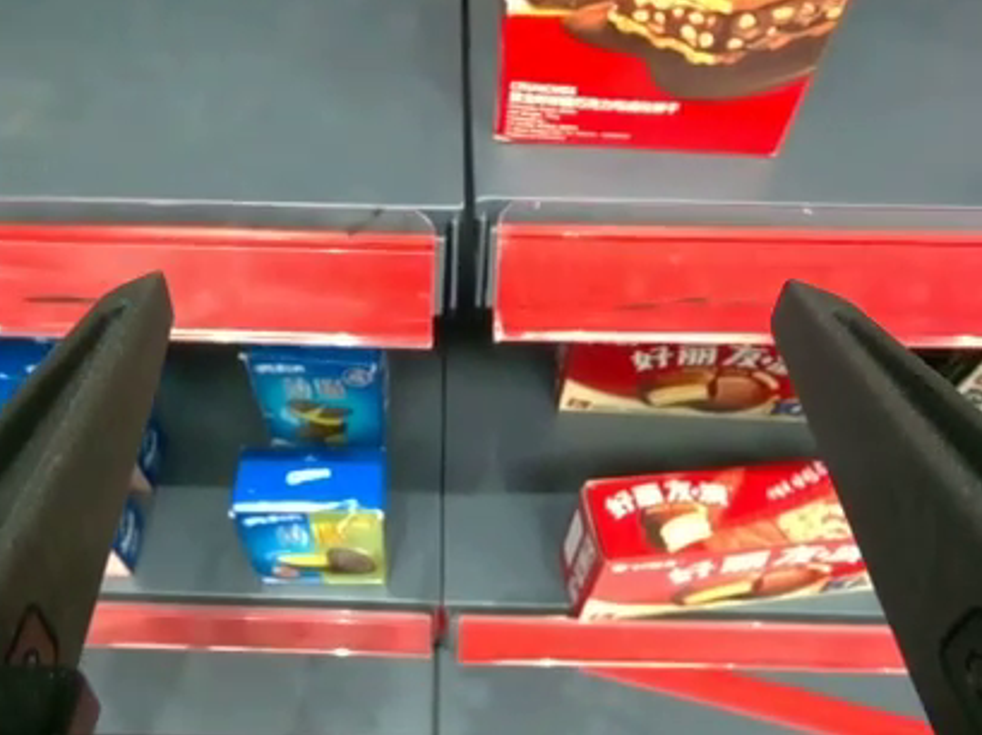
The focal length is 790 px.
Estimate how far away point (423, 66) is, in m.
0.29
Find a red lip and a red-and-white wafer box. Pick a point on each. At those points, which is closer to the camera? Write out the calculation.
Red lip: at (42, 267), depth ~ 25.8 cm
Red-and-white wafer box: at (678, 15), depth ~ 21.9 cm
Depths: 21.9 < 25.8
Answer: red-and-white wafer box
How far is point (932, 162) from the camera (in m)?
0.26
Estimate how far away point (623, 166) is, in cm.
25.6
